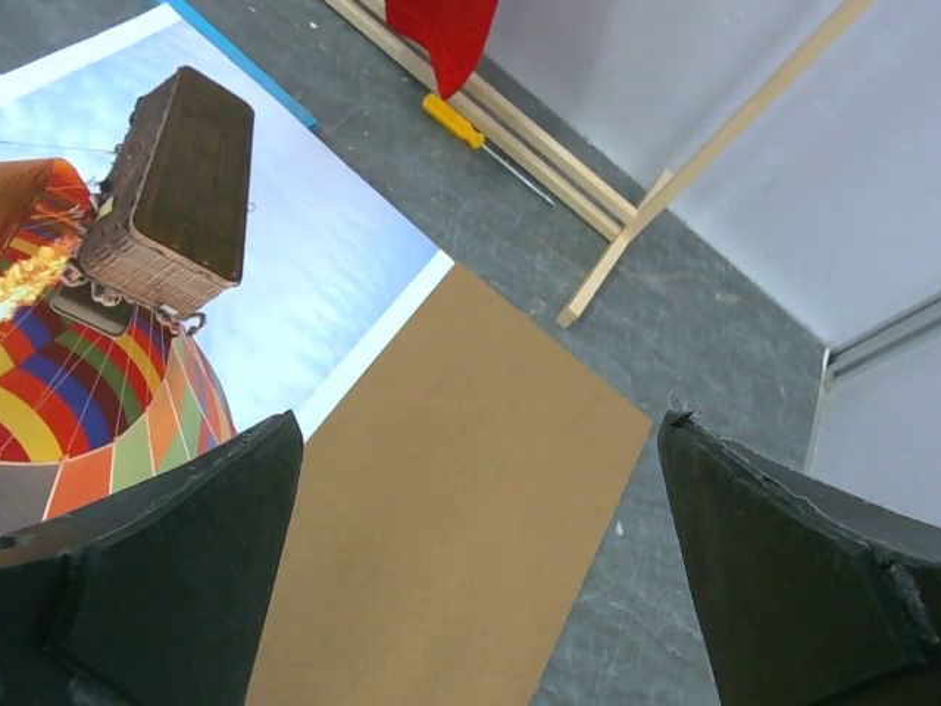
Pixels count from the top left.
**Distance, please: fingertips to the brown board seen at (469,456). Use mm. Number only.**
316

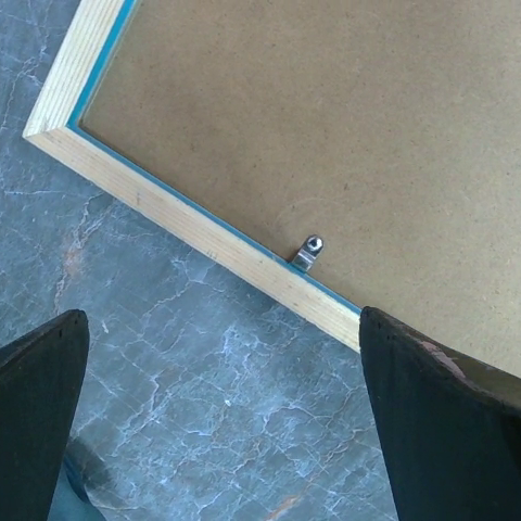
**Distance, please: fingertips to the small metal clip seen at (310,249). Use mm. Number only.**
66

